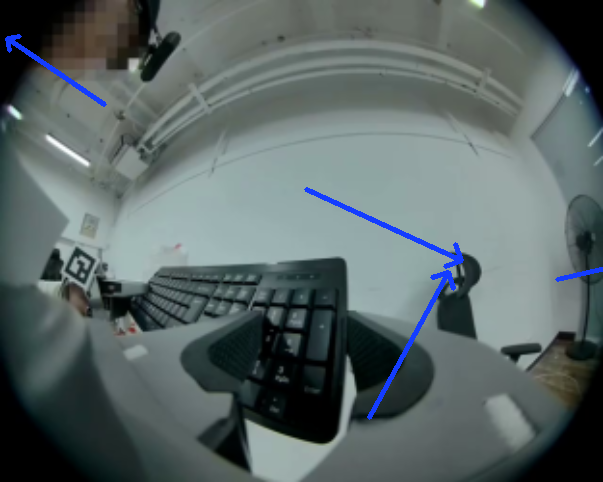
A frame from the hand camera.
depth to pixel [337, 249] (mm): 733
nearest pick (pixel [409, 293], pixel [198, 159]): pixel [409, 293]
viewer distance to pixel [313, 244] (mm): 771
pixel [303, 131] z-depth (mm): 1063
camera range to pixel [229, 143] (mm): 1299
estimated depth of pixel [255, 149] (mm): 1127
